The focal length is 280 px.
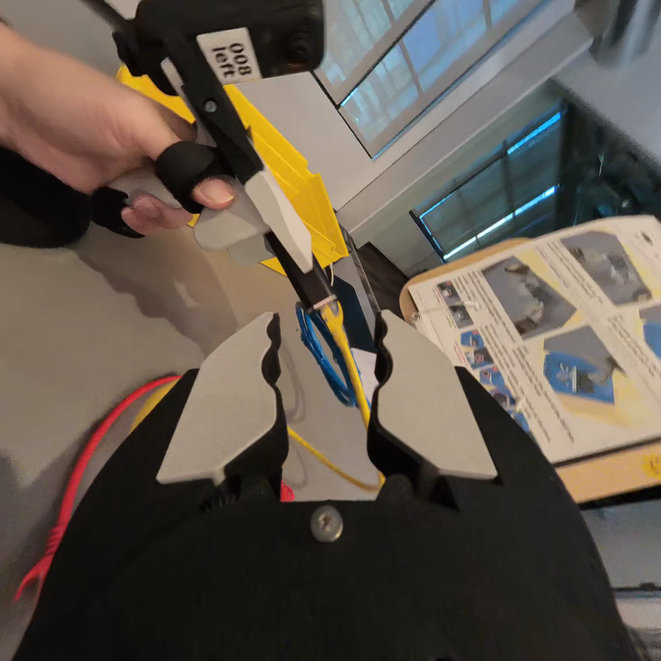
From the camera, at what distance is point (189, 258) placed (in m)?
0.311

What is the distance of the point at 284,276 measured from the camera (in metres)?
0.456

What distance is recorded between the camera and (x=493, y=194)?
435.9cm

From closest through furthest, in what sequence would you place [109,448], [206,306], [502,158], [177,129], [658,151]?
[177,129], [109,448], [206,306], [658,151], [502,158]

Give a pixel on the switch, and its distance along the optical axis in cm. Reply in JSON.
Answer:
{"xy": [311, 282], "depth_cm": 16.9}

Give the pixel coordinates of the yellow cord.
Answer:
(343,350)

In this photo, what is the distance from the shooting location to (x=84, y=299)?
21.1 cm

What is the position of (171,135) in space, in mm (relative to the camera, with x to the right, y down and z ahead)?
(-85, -105, 149)

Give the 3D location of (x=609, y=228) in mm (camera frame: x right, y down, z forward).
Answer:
(420, -154, 417)

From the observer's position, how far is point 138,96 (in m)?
0.144

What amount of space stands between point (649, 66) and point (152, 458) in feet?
12.706

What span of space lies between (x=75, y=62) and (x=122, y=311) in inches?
6.08

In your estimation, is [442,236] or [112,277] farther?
[442,236]

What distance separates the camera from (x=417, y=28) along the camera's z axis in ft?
7.633

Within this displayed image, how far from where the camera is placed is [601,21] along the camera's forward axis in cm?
229.2

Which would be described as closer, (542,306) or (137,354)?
(137,354)

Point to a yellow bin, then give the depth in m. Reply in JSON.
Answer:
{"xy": [286, 171], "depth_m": 0.499}

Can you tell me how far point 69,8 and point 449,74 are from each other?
346.7 centimetres

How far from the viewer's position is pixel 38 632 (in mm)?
42
